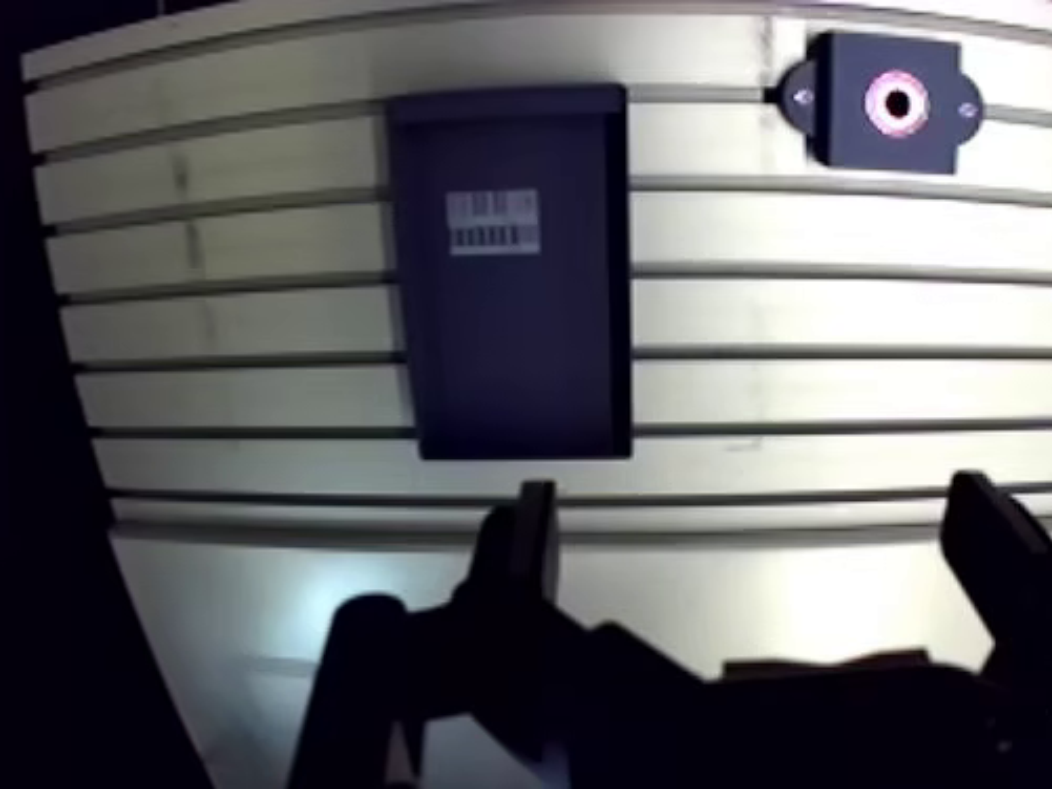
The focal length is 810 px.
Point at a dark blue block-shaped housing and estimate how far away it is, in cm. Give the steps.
Pixel: (507, 158)
Edges: (401, 276), (629, 271)
Size in pixels = sqrt((629 - 401)**2 + (276 - 271)**2) = 228 px
True size ~ 12.6 cm
Depth = focal length * true size / size in pixels = 810 * 12.6 / 228 = 44.8 cm
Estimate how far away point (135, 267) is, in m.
0.448
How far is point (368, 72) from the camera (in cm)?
40.5
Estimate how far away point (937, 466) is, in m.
0.500
